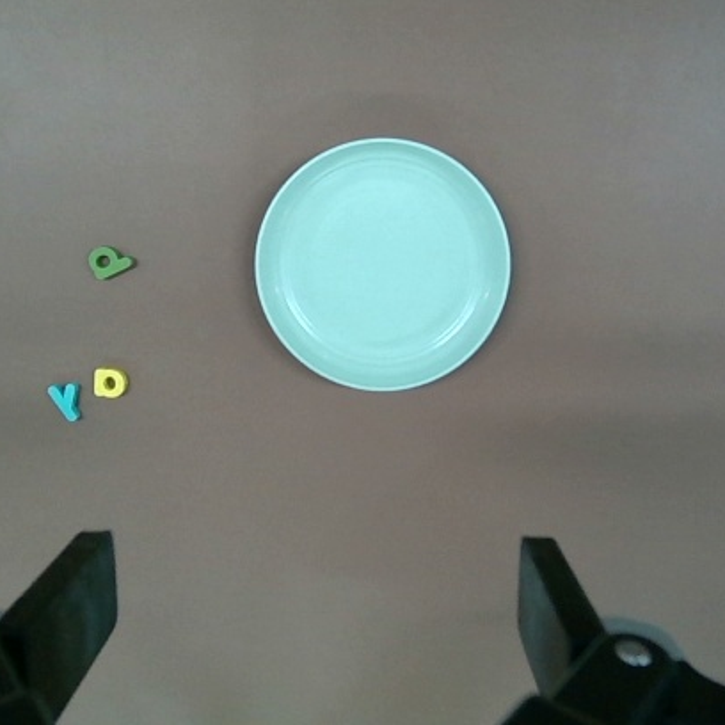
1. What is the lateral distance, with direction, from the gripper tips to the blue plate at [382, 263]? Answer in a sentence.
To line the gripper up with the blue plate at [382, 263], it needs to move 2.6cm to the right.
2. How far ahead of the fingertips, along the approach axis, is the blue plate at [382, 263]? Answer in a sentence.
The fingertips would draw level with the blue plate at [382, 263] after a forward move of 39.6cm.
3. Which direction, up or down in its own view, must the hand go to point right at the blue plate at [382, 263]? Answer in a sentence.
To aim directly at the blue plate at [382, 263], the end effector must shift, in its own camera frame, up.
